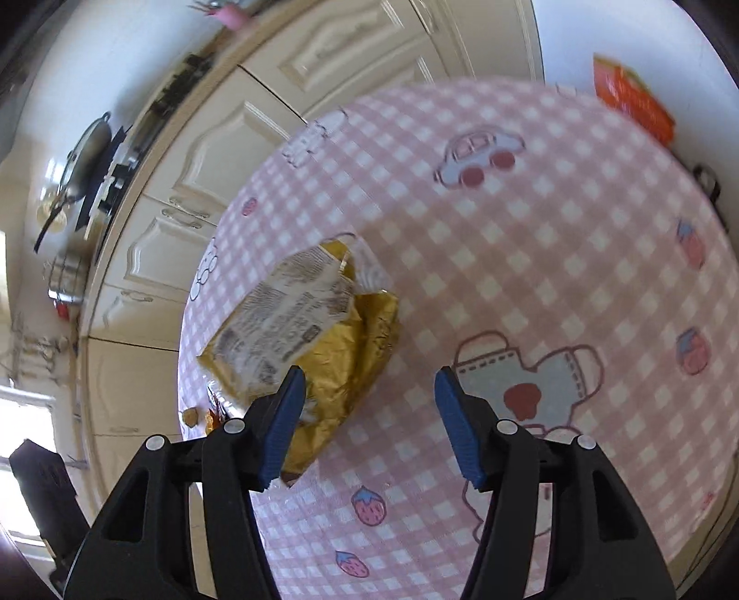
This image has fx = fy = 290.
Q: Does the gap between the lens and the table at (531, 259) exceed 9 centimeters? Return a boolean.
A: True
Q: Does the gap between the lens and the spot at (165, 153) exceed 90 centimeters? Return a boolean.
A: False
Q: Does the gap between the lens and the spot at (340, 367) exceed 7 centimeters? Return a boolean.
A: True
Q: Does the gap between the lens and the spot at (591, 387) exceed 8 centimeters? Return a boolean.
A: True
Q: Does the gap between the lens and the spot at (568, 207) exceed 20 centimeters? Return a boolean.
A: False
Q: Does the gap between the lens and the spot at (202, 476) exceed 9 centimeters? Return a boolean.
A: False
